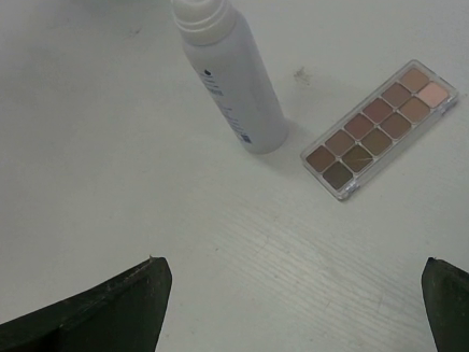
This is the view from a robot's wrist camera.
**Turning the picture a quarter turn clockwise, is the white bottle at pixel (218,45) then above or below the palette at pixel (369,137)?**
above

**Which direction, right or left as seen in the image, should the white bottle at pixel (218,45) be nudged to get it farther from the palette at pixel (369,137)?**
left

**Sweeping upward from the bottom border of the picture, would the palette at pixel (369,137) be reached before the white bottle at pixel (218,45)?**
yes

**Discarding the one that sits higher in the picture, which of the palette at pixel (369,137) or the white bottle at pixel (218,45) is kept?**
the palette

